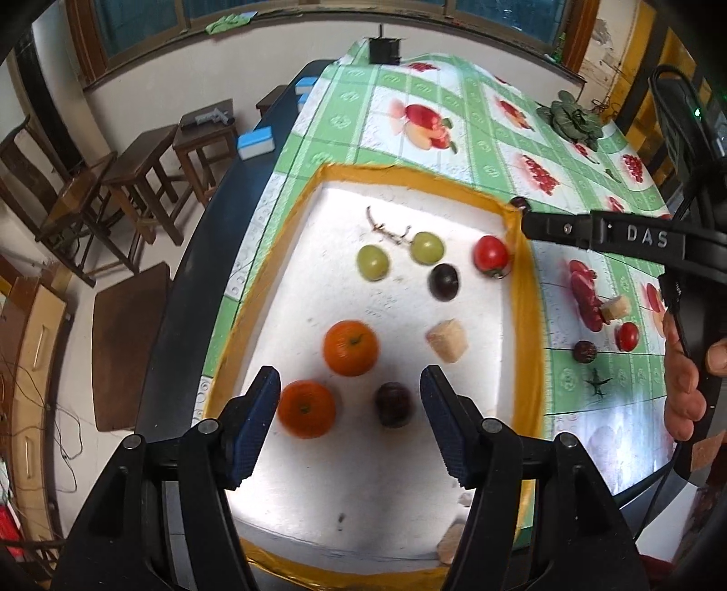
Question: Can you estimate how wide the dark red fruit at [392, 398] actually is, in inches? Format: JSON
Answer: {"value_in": 0.9}

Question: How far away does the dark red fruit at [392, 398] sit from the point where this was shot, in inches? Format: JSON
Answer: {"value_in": 6.2}

